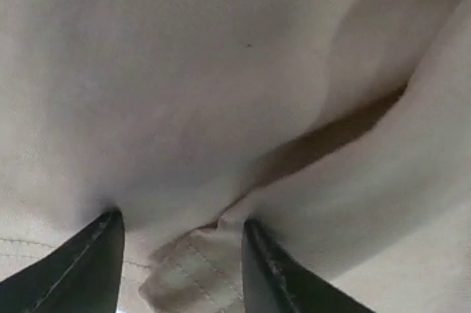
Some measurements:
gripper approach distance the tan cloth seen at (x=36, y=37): 0.9 centimeters
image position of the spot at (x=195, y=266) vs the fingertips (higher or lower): lower
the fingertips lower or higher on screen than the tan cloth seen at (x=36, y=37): lower
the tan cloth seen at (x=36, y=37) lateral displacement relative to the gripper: 2.9 centimeters to the left
